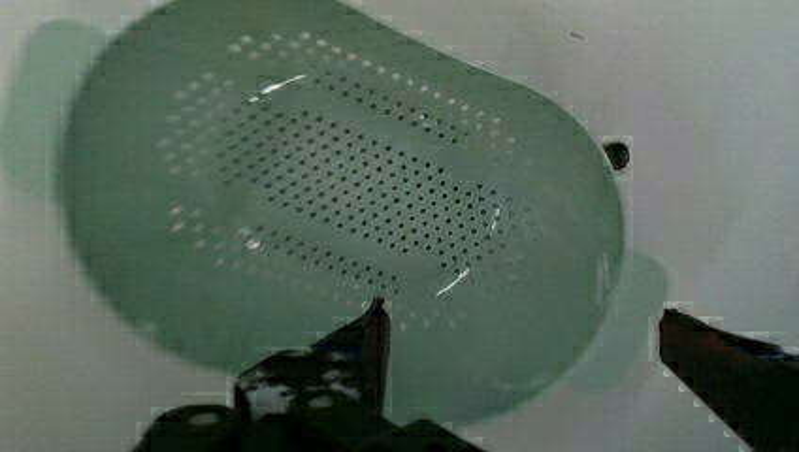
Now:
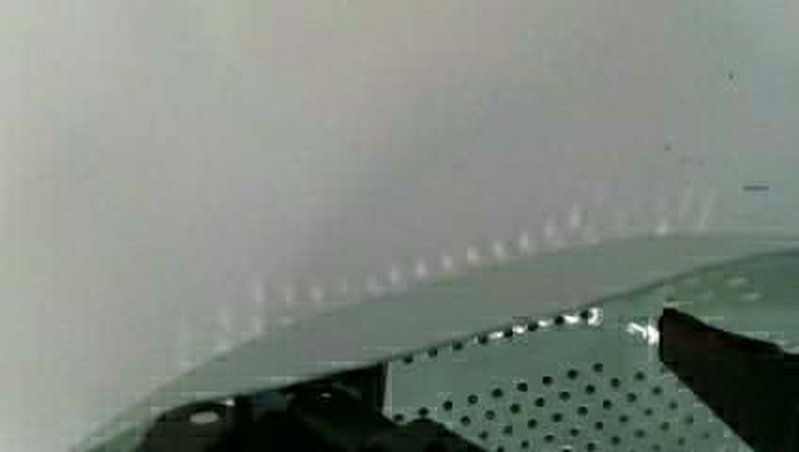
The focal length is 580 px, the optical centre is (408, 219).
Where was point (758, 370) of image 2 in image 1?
on the gripper
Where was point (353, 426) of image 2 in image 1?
on the gripper
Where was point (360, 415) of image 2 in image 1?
on the gripper
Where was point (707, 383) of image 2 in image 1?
on the gripper
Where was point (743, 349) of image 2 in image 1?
on the gripper
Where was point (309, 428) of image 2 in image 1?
on the gripper
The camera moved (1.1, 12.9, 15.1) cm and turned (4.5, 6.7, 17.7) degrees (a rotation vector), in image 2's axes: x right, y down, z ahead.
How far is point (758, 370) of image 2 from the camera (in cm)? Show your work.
Same point in image 1: it moves with the camera, so can't triangulate
Depth ≈ 12.5 cm
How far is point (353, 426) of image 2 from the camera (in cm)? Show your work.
Same point in image 1: it moves with the camera, so can't triangulate
Depth ≈ 9.5 cm
